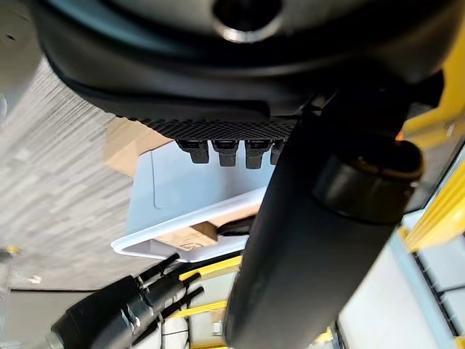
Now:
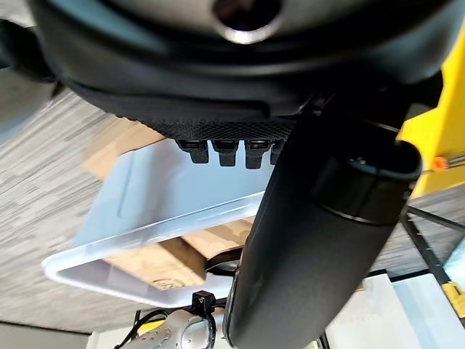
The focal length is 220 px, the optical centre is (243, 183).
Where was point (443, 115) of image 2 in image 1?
hidden
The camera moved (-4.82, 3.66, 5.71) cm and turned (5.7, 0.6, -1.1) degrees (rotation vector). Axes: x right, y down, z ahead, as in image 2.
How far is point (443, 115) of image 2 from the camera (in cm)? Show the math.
Same point in image 1: hidden, so can't triangulate
Depth ≈ 54.9 cm
